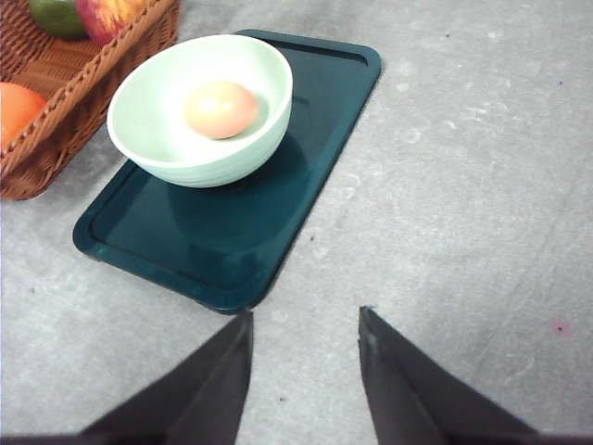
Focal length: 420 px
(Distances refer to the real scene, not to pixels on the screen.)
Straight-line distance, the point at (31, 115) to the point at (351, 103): 251 mm.
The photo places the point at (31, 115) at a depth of 324 mm.
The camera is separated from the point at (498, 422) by 69 mm.
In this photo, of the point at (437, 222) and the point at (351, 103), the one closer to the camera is the point at (437, 222).
